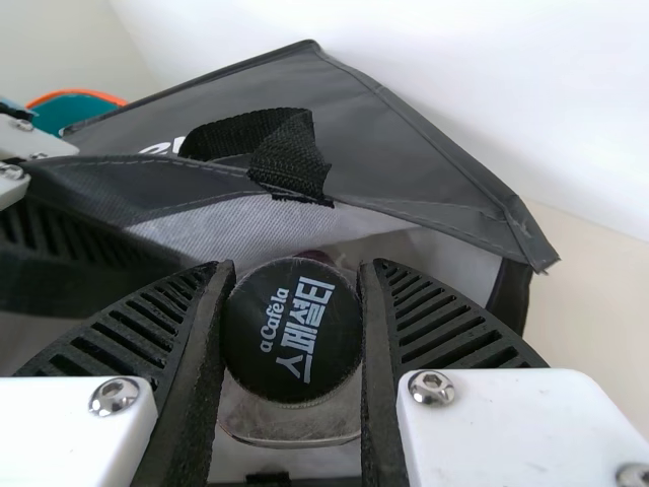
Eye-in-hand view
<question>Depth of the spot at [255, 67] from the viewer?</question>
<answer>approx. 44.0 cm</answer>
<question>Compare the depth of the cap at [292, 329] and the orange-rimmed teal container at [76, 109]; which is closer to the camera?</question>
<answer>the cap</answer>
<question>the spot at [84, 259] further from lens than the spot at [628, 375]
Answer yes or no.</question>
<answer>no</answer>
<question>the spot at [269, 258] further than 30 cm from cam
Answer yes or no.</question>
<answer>no</answer>
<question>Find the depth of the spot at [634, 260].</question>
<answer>approx. 34.9 cm</answer>
